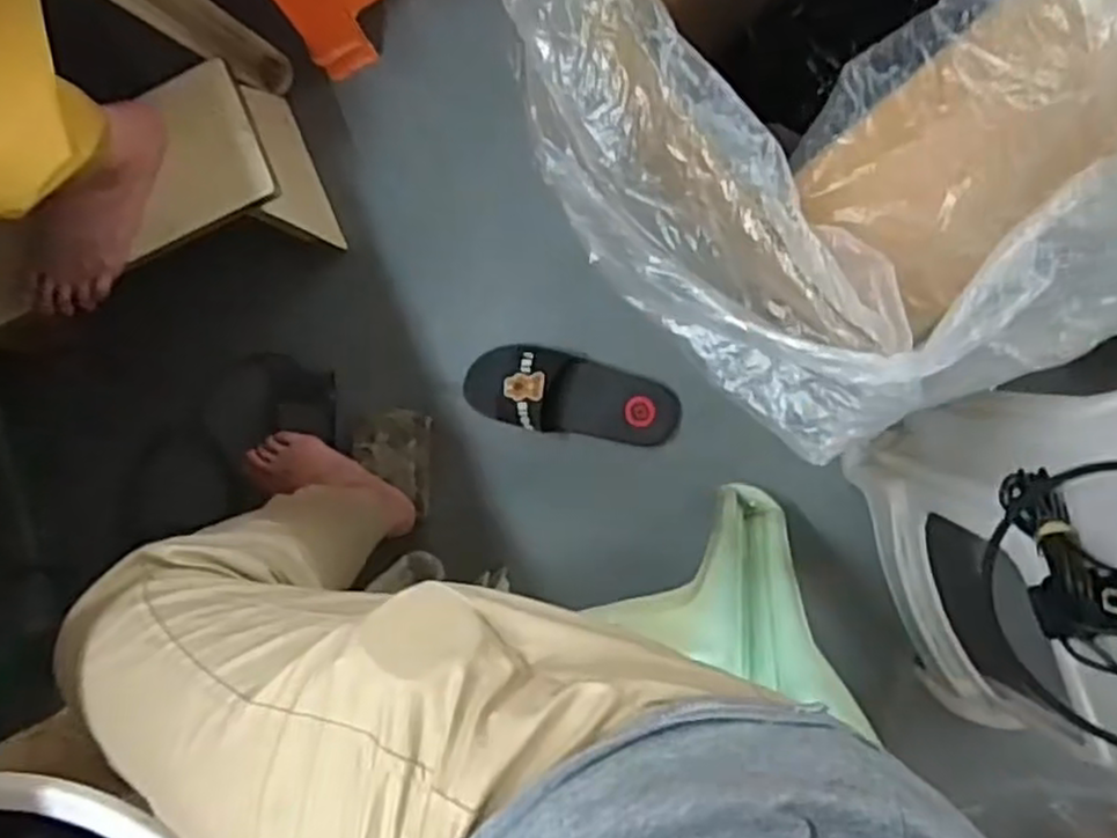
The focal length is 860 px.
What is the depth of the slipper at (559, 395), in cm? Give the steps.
Edge pixels: (465, 375), (682, 418)
True size parallel to the image plane ~ 24.2 cm
Size in the image = sqrt((682 - 465)**2 + (418 - 375)**2) = 221 px
Distance = focal length * true size / size in the image = 860 * 24.2 / 221 = 94.2 cm
